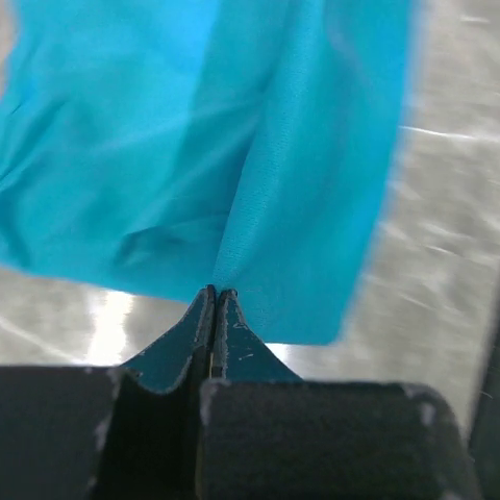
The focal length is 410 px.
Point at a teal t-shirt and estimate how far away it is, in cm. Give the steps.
Location: (165, 125)
Edges: (5, 74), (387, 184)
Apparent size = √((387 - 5)² + (184 - 74)²) = 398 px
Physical size ≈ 26.4 cm
Distance = focal length × physical size / apparent size = 410 × 26.4 / 398 = 27.2 cm
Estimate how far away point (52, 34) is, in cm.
25.6
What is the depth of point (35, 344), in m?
0.259
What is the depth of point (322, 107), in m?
0.245
